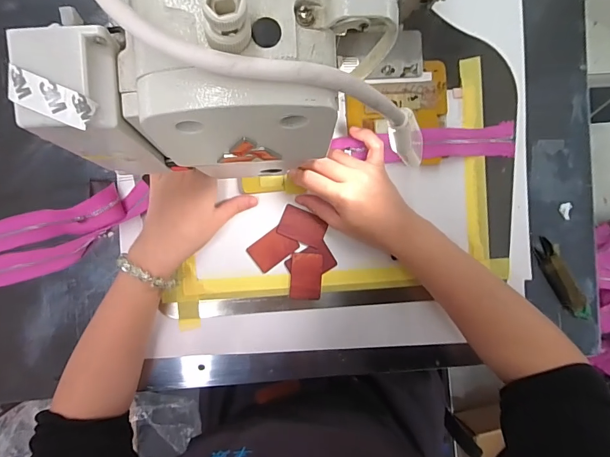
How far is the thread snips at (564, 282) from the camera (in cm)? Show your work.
Edge pixels: (535, 235), (583, 317)
Real size ≈ 11.0 cm
Apparent size = sqrt((583 - 535)^2 + (317 - 235)^2) = 95 px
Focal length ≈ 380 px
Distance from the camera = focal length * real size / apparent size = 380 * 11.0 / 95 = 44.0 cm
